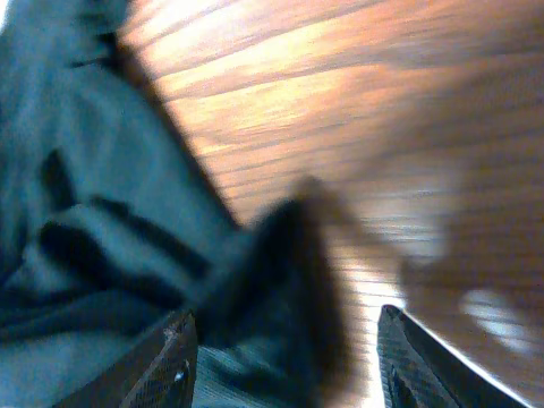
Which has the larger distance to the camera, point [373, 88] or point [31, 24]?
point [31, 24]

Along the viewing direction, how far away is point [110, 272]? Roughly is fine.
8 in

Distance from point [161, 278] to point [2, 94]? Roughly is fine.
10 in

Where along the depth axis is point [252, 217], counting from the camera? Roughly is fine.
6 in

